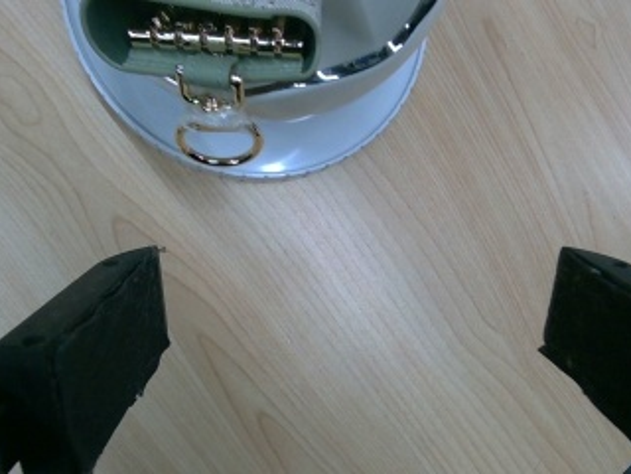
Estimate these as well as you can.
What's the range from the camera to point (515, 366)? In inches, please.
About 9.6in

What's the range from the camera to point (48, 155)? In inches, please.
About 7.5in

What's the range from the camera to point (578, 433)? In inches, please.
About 10.1in

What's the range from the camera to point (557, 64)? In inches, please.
About 9.8in

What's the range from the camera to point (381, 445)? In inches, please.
About 8.9in

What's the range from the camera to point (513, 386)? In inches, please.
About 9.6in

